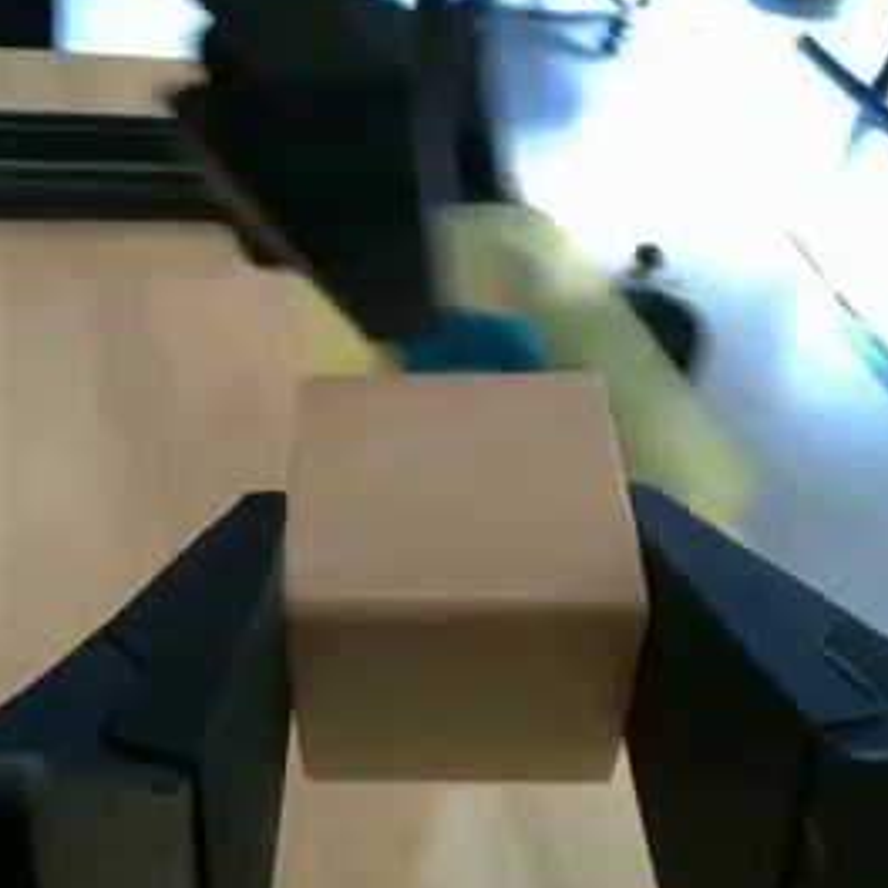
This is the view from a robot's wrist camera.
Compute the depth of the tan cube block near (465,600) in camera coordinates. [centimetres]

Looks like 8.7 centimetres.

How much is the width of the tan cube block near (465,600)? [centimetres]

I'd say 2.9 centimetres.

